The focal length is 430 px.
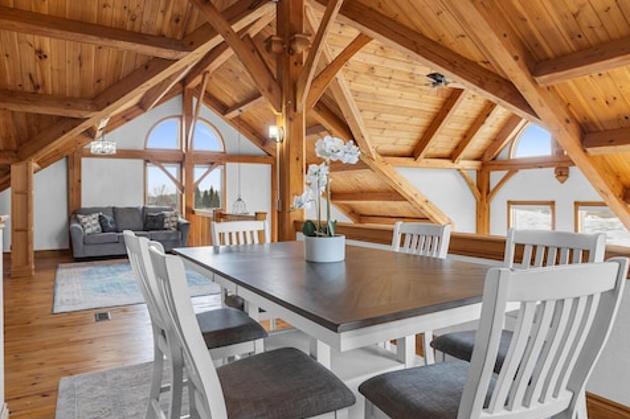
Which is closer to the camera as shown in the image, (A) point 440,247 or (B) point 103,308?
(A) point 440,247

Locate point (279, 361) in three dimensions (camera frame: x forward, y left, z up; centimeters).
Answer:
(147, 12, -52)

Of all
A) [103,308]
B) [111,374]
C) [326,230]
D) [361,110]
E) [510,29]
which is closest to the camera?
[326,230]

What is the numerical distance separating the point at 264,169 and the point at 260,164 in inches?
6.7

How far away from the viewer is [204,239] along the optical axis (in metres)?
7.98

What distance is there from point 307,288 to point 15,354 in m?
2.72

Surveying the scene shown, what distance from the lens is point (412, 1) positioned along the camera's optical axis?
12.7 feet

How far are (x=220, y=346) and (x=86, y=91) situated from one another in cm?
416

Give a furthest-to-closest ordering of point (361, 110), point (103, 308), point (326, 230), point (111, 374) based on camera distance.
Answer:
1. point (361, 110)
2. point (103, 308)
3. point (111, 374)
4. point (326, 230)

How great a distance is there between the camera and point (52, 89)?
179 inches

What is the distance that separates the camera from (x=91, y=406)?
7.49ft

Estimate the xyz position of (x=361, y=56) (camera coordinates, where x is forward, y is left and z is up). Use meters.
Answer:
(5.60, -0.61, 2.01)

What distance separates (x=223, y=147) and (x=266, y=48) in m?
5.64

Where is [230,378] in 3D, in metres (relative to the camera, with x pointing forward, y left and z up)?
(1.36, 0.27, -0.54)

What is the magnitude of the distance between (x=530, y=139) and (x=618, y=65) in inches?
189

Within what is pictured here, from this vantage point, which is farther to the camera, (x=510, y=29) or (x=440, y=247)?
(x=510, y=29)

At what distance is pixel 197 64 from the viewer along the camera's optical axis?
311 inches

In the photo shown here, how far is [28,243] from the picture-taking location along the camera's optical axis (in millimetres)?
5793

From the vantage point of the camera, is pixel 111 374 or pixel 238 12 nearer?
pixel 111 374

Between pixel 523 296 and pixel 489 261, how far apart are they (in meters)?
1.71

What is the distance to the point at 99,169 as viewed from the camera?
27.9 feet

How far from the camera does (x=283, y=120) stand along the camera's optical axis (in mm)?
4083

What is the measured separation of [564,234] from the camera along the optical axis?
1.87 m
